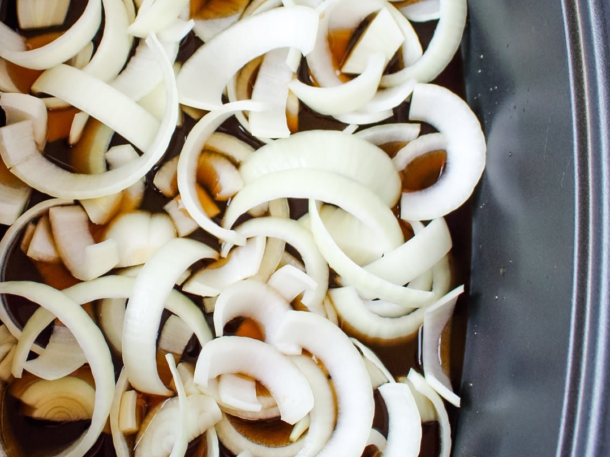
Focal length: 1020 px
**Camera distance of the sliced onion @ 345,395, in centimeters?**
41.1

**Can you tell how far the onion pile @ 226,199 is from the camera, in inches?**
17.2

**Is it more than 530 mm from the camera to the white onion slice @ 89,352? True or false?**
False.

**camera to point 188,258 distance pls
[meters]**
0.421

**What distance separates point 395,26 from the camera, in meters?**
0.443

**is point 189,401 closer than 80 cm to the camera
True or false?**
True.

